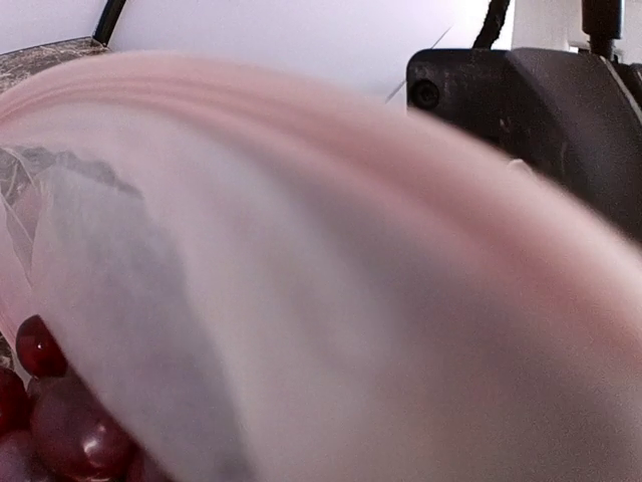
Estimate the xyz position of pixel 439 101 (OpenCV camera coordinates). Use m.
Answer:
(0.030, -0.033, 0.072)

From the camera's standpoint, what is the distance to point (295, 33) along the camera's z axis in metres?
0.551

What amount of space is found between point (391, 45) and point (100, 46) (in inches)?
22.28

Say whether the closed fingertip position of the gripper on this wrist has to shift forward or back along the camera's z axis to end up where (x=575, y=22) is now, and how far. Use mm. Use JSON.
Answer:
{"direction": "back", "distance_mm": 40}

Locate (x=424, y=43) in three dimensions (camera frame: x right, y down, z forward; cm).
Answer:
(19.9, -35.1, 51.8)

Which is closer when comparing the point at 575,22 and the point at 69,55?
the point at 575,22

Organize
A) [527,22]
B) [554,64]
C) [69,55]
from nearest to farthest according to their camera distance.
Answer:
[554,64] < [527,22] < [69,55]

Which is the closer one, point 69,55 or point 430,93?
point 430,93

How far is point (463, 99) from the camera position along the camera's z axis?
0.068 meters

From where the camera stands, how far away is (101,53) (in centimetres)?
50.6

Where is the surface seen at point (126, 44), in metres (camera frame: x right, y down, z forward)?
(-0.412, -0.439, 0.601)

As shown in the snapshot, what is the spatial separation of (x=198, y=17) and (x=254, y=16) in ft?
0.395

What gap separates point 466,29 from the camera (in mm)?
487

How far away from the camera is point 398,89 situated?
575 mm

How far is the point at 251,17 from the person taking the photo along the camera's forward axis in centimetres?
54.5

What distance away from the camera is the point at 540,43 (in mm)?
64

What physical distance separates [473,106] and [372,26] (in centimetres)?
57.8

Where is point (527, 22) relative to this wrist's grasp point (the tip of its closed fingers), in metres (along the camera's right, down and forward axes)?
(0.054, -0.111, -0.027)

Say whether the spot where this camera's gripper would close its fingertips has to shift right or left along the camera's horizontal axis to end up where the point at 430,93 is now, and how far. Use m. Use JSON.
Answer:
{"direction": "right", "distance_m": 0.025}

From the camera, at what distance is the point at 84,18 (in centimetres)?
49.6

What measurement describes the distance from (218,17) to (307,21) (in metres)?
0.178

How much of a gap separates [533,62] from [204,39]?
0.698 m

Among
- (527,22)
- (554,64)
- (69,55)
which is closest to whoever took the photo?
(554,64)

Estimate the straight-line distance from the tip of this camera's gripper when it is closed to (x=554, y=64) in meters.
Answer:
0.105

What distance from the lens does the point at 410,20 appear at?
0.501 metres
